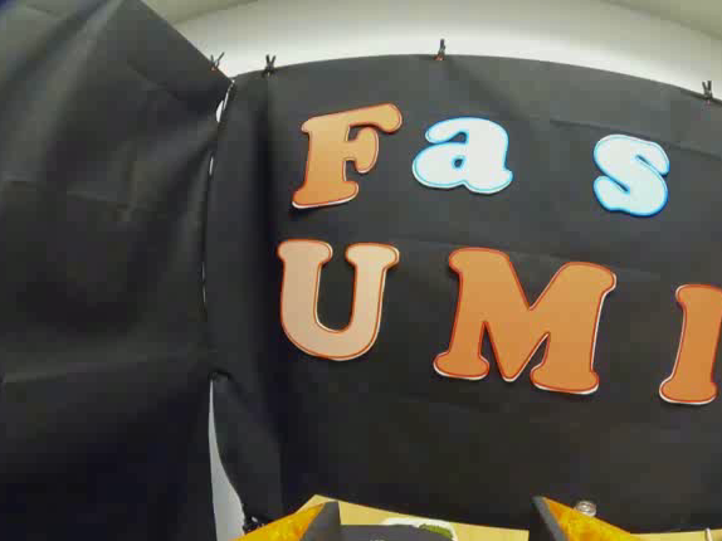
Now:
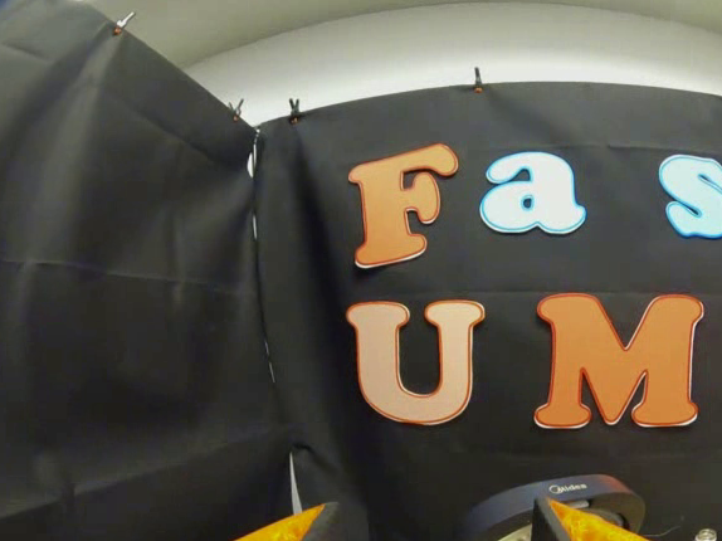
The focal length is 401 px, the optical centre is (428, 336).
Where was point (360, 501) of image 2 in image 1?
[271, 431]
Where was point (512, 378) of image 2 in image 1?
[418, 322]
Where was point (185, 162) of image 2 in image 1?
[158, 103]
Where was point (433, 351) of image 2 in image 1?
[348, 290]
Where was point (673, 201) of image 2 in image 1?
[603, 176]
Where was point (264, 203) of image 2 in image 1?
[224, 144]
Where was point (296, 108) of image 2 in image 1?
[270, 64]
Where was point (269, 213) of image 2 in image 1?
[227, 154]
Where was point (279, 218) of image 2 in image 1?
[235, 159]
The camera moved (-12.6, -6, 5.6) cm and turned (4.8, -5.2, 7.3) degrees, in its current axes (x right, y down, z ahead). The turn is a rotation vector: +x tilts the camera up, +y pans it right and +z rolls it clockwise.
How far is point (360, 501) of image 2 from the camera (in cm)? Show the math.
Match in image 1: (271, 431)
Lens distortion: too large to triangulate
Depth by eye ≈ 103.1 cm
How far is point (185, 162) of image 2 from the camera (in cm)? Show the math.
Match in image 1: (158, 103)
Lens distortion: too large to triangulate
Depth by eye ≈ 73.4 cm
